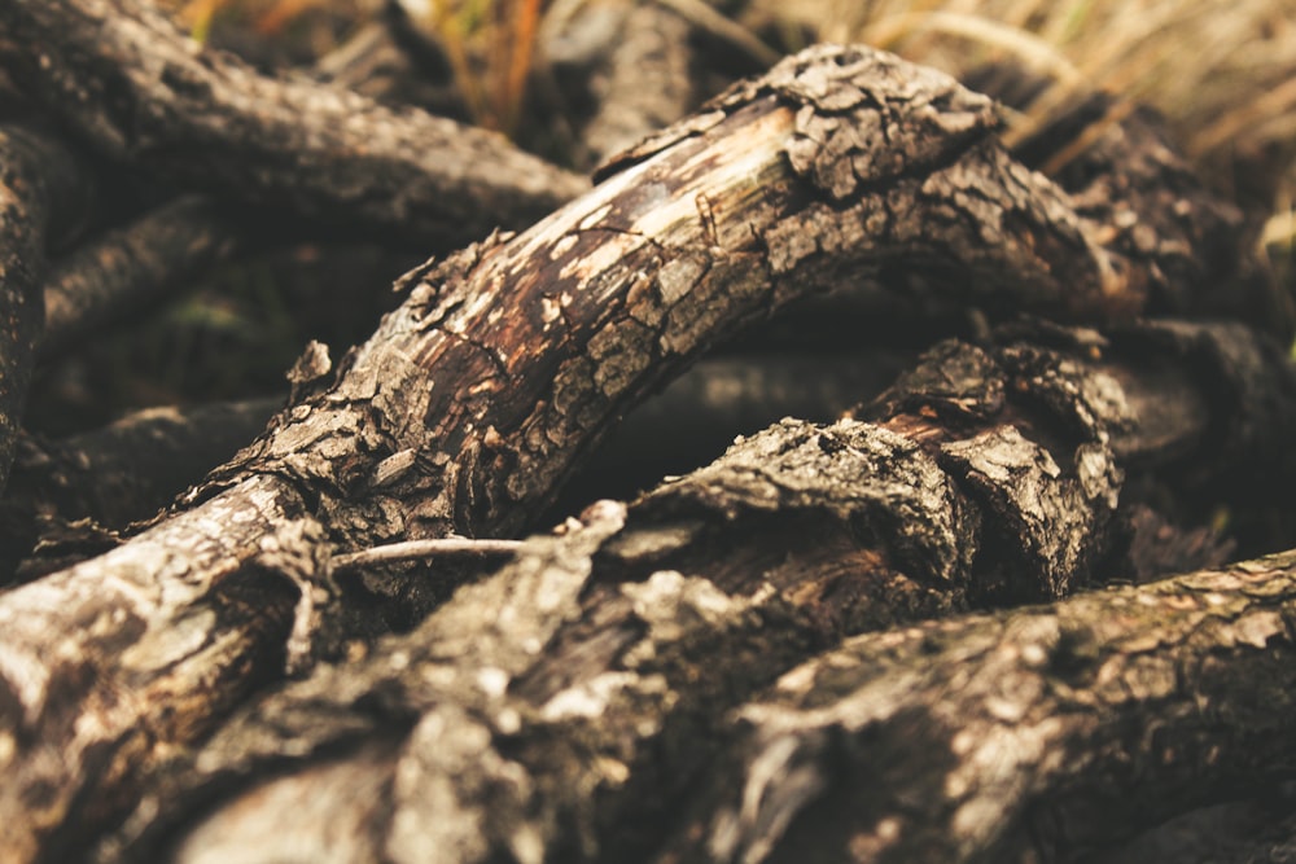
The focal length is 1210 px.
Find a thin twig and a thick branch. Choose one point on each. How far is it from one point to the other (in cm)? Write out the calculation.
Thin twig: pixel (424, 551), depth ~ 45.5 cm
Thick branch: pixel (677, 288), depth ~ 52.8 cm
Gap across the image ~ 14.5 cm
Depth gap = 52.8 - 45.5 = 7.3 cm
Distance = sqrt(gap across the image**2 + depth gap**2) = sqrt(14.5**2 + 7.3**2) = 16.2 cm
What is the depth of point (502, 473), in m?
0.515
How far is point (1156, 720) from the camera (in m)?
0.428
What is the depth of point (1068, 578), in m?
0.505
